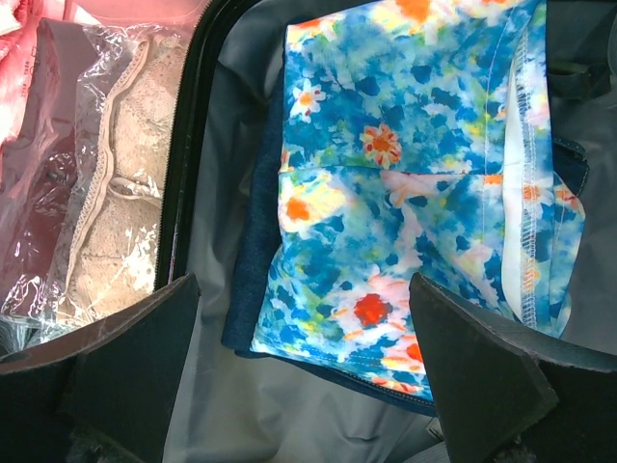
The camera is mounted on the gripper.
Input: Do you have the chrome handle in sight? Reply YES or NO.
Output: NO
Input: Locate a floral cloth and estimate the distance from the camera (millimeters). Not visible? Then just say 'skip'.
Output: (x=405, y=145), 217 millimetres
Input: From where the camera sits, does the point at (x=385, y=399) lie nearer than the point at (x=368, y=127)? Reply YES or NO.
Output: NO
